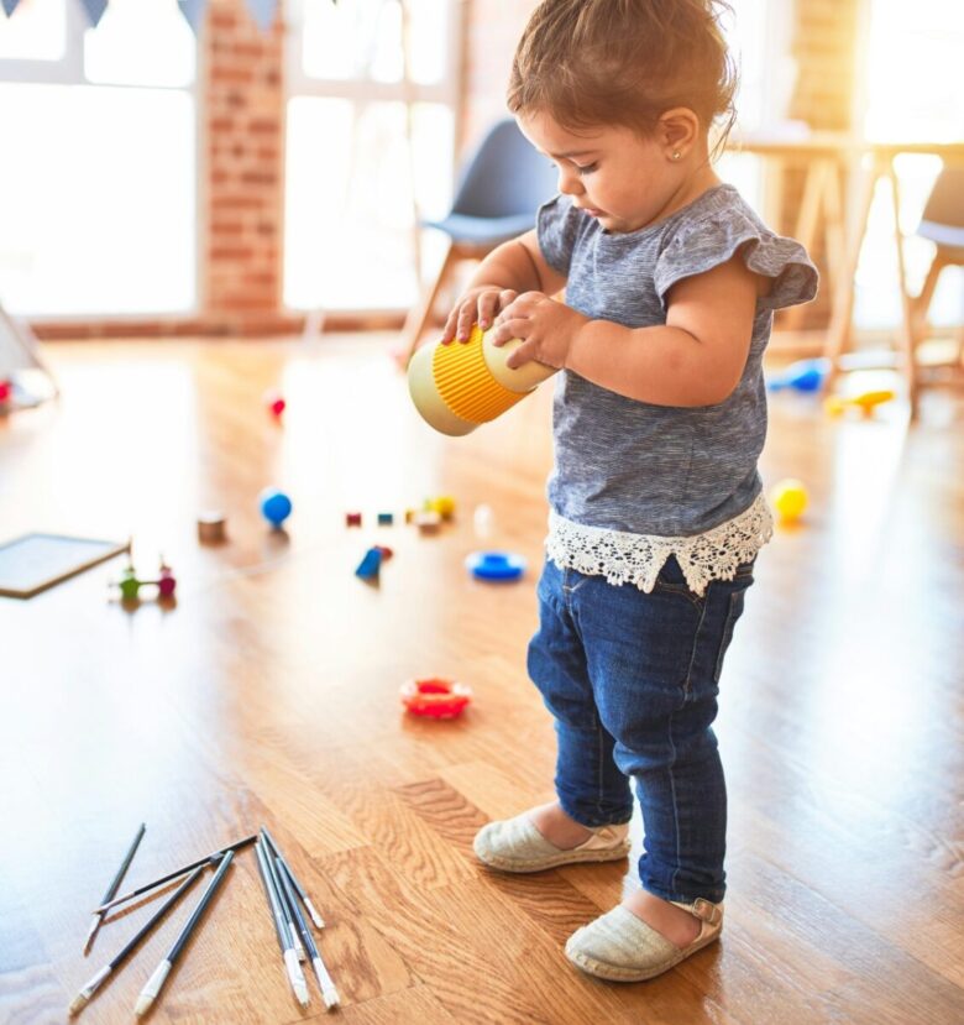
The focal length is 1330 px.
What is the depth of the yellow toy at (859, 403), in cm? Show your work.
Endpoints: (825, 409), (894, 397)
Real span ~ 19.2 cm
Apparent span = sqrt((894 - 825)**2 + (409 - 397)**2) = 70 px
Depth = focal length * real span / apparent span = 1330 * 19.2 / 70 = 364.8 cm
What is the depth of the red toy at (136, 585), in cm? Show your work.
Endpoints: (115, 586), (176, 585)
Real span ~ 9.4 cm
Apparent span = sqrt((176 - 115)**2 + (586 - 585)**2) = 61 px
Depth = focal length * real span / apparent span = 1330 * 9.4 / 61 = 205.0 cm
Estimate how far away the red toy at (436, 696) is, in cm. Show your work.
Endpoints: (401, 698), (471, 698)
Real span ~ 8.7 cm
Apparent span = 471 - 401 = 70 px
Depth = focal length * real span / apparent span = 1330 * 8.7 / 70 = 165.3 cm
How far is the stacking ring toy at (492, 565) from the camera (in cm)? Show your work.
Endpoints: (466, 566), (526, 566)
Real span ~ 9.9 cm
Apparent span = 526 - 466 = 60 px
Depth = focal length * real span / apparent span = 1330 * 9.9 / 60 = 219.4 cm
